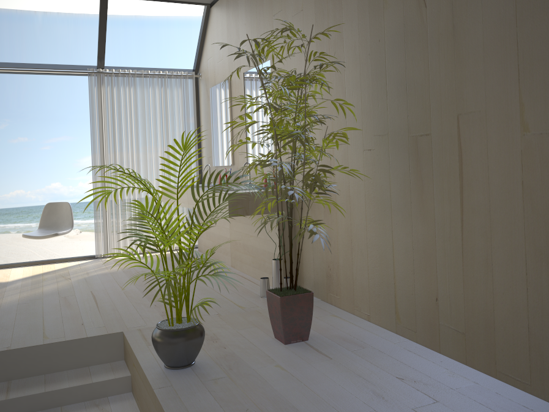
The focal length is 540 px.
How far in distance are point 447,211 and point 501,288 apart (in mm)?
443

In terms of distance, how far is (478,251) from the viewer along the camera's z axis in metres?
2.42

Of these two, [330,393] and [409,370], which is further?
[409,370]

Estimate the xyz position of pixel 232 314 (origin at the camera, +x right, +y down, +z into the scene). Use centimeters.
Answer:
(-27, 71, 361)

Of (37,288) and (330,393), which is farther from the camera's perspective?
(37,288)

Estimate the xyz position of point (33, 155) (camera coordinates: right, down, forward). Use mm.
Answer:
(-6709, -1424, 15214)

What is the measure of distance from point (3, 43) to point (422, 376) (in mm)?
15581

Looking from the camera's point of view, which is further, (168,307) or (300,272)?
(300,272)

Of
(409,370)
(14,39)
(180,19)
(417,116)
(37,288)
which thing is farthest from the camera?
(180,19)

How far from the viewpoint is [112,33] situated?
15623 millimetres

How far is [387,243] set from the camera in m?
3.08

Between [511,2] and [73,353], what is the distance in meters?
2.94

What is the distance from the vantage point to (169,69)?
6365mm

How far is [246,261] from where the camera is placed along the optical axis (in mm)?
4887

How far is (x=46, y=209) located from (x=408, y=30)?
4.34 m

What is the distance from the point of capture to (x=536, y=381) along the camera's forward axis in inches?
86.4

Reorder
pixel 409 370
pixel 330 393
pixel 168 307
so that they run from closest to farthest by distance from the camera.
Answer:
pixel 330 393 < pixel 409 370 < pixel 168 307

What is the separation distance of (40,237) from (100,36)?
2186 mm

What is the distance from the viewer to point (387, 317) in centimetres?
313

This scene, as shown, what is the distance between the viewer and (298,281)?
4219 millimetres

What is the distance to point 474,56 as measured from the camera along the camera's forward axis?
2.34 meters

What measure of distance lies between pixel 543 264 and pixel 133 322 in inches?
97.6

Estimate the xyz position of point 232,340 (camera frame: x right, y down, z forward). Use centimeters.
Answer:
(-23, 75, 310)
